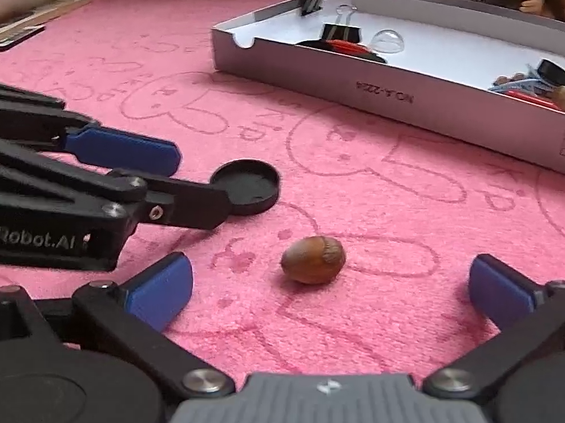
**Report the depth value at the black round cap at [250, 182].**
About 20.2 centimetres.

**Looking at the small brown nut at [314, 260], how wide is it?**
About 2.4 centimetres.

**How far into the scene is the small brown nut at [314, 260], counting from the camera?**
About 15.1 centimetres.

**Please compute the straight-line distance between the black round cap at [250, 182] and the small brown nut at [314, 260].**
About 6.6 centimetres.

